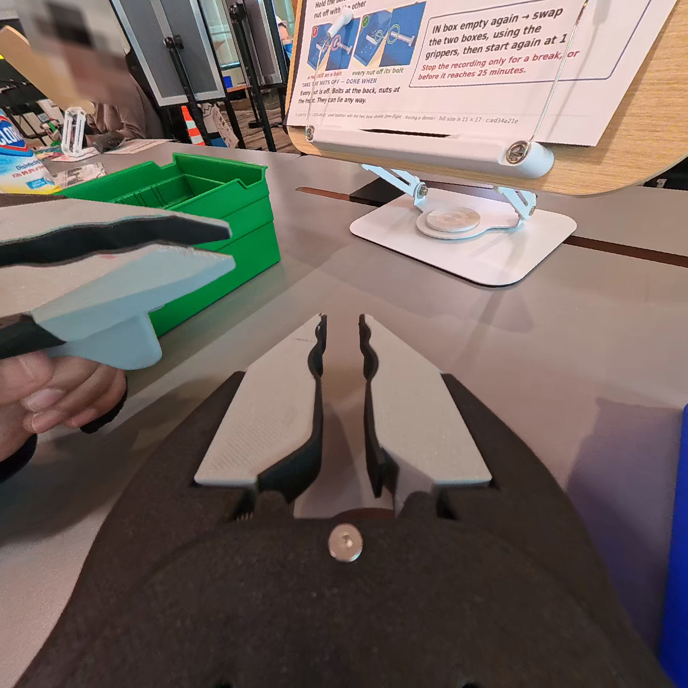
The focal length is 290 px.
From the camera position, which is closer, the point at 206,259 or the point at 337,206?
the point at 206,259

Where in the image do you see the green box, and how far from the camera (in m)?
(223, 208), 0.271 m

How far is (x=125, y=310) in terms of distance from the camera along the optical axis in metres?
0.103

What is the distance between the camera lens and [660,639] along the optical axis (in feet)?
0.372

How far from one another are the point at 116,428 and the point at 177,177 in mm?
352

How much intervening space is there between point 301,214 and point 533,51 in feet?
1.095

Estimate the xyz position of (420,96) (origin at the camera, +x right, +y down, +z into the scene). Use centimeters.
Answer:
(5.7, -18.3, 21.4)

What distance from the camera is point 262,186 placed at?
29.0 cm

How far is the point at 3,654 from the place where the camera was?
0.138 meters

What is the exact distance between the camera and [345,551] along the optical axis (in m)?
0.052

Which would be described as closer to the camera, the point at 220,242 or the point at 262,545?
the point at 262,545

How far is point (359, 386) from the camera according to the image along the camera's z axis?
0.215 meters

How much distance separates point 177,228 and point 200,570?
12.5 centimetres

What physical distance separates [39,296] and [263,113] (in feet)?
3.636

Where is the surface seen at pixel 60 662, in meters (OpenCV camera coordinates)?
(-0.040, 0.045, 0.040)

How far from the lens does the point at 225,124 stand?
139.91 inches

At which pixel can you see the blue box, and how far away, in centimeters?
(675, 558), 12.4 centimeters

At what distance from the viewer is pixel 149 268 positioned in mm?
104

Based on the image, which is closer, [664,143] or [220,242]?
[664,143]
